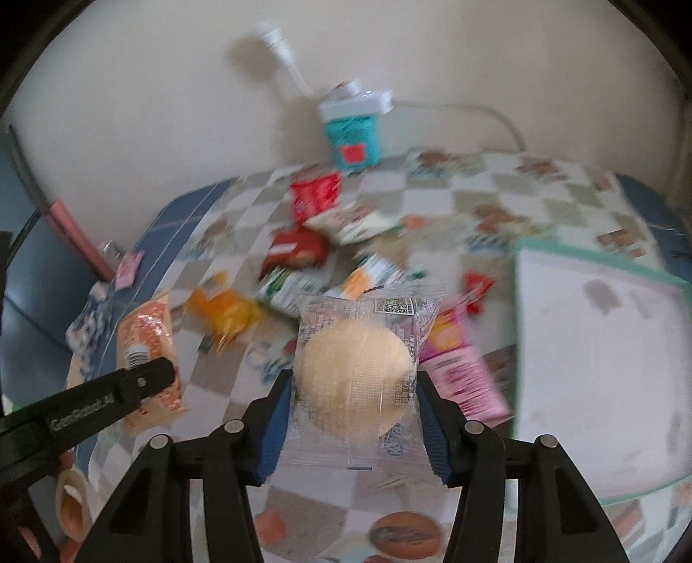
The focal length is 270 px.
Input: What's the as-the-crow-flies distance from the surface at (301, 157) to the surface at (393, 328)? (in centimeters)
Output: Straight line: 48.8 centimeters.
Input: Say the depth of the surface at (505, 331). (in centimeters)
Output: The depth is 20.1 centimeters.
Input: What is the distance between the surface at (505, 331) and the surface at (399, 384), measured point to point? (in centimeters)
Output: Straight line: 14.6 centimeters.
Input: How far into the scene is the surface at (297, 508), counting from the camera? (in centimeters)
Output: Looks like 15.7 centimeters.
Input: Which one is more in the foreground, the surface at (282, 211) or the surface at (301, 157)?
Output: Going with the surface at (282, 211).
